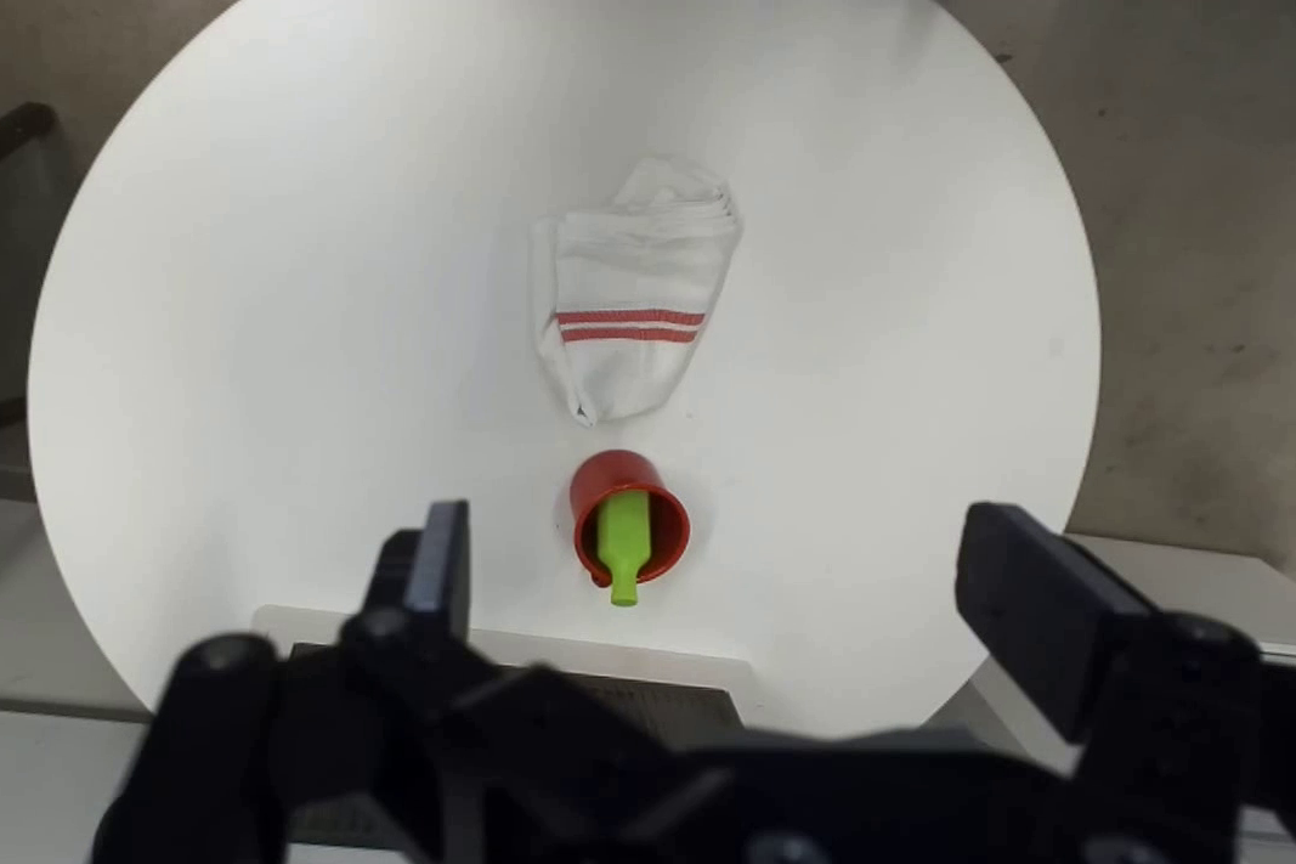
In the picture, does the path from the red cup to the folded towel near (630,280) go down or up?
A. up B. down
A
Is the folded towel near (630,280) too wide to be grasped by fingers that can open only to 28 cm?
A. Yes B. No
B
